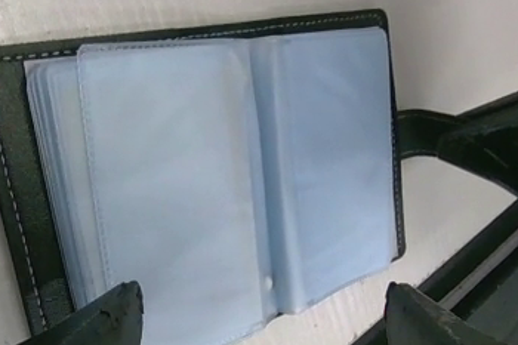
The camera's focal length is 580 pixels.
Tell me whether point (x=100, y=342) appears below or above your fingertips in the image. Below
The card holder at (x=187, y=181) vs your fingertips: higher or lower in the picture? Higher
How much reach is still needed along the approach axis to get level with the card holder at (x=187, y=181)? 1.6 in
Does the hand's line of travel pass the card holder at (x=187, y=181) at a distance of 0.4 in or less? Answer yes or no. No
